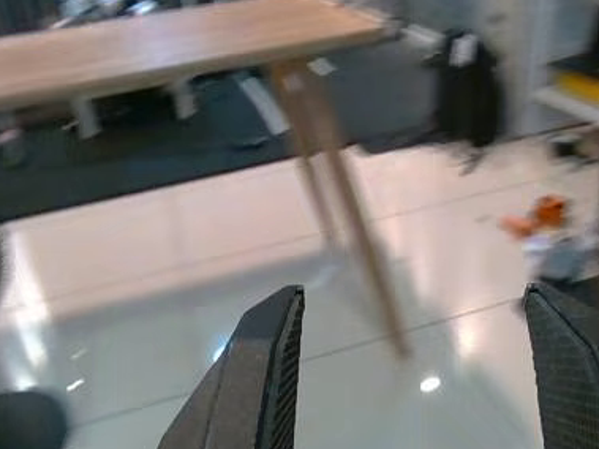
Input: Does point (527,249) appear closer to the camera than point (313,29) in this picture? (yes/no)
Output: No.
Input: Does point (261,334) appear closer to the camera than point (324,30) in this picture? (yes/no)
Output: Yes.
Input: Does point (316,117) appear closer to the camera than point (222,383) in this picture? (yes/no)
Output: No.
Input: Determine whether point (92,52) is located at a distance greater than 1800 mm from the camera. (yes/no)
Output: No.
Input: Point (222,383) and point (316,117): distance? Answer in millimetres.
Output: Close to 1044 mm.
